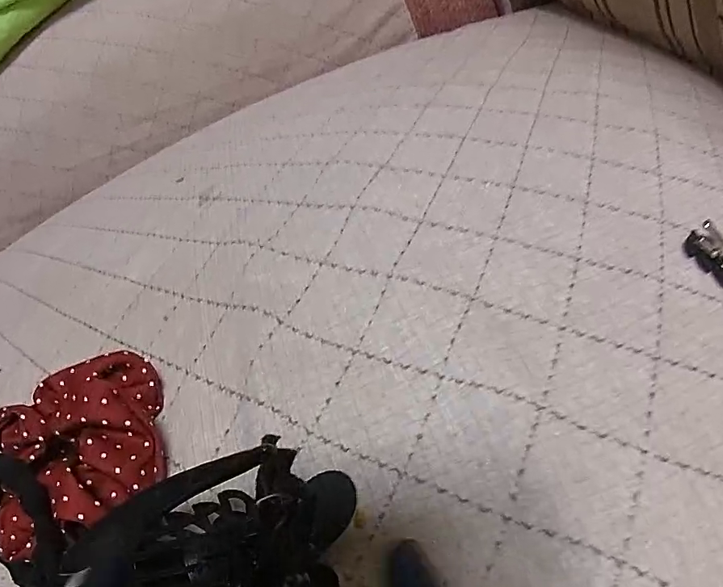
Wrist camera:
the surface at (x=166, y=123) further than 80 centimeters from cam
no
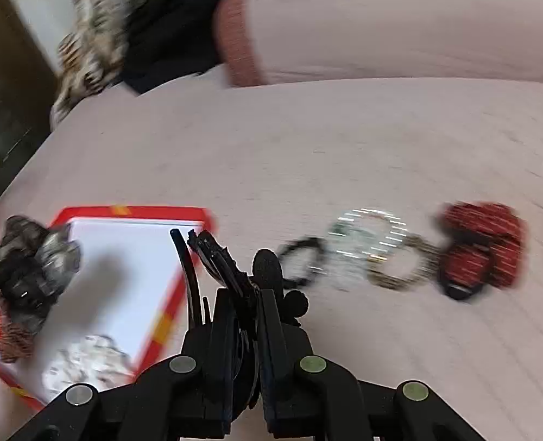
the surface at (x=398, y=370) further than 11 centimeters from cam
yes
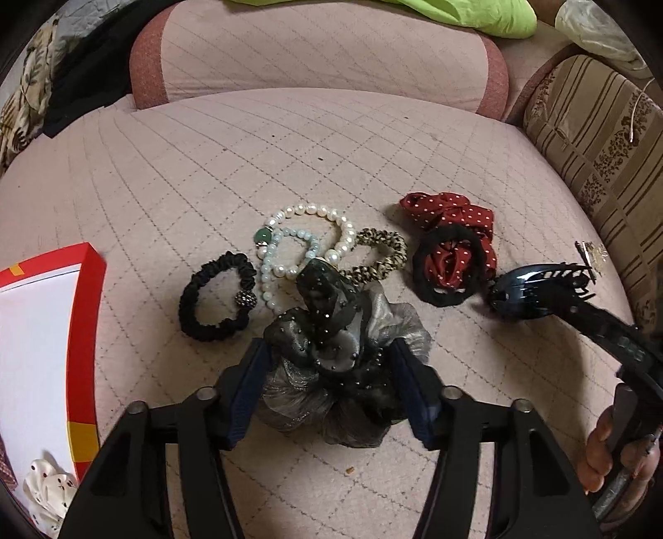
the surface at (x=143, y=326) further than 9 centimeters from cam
yes
